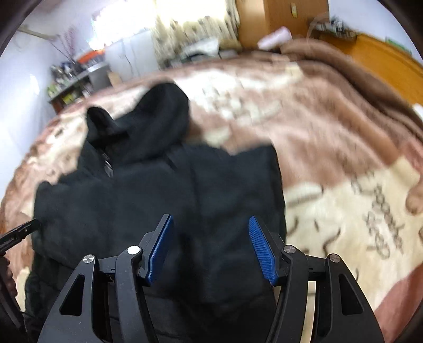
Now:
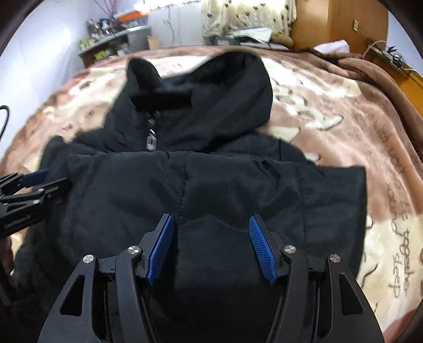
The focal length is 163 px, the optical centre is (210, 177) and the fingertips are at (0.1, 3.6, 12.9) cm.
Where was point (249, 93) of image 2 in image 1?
[169, 115]
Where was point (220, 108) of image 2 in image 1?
[149, 133]
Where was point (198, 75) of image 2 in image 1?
[138, 110]
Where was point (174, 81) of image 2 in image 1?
[122, 119]
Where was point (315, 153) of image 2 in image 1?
[243, 146]
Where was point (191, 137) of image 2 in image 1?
[131, 160]
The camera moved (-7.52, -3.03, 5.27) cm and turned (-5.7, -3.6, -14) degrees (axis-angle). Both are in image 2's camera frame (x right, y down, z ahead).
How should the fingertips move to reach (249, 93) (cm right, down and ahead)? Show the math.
Same point in image 1: (169, 115)
Lens distortion: too large to triangulate
Depth by eye ≈ 18.8 cm
Right of the camera ≈ 5.1 cm
Down from the camera ≈ -11.0 cm
From the fingertips = (right, down, depth) - fingertips = (5.1, -11.0, 18.8) - (0.1, 3.6, 12.9) = (5.0, -14.6, 5.9) cm
Would closing now pinch that exact spot? no
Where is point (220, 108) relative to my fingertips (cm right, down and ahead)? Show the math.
Same point in image 1: (149, 133)
Lens distortion: too large to triangulate
Depth by eye ≈ 19.2 cm
Right of the camera ≈ 1.2 cm
Down from the camera ≈ -8.7 cm
From the fingertips = (right, down, depth) - fingertips = (1.2, -8.7, 19.2) - (0.1, 3.6, 12.9) = (1.1, -12.3, 6.3) cm
Would closing now pinch that exact spot? no
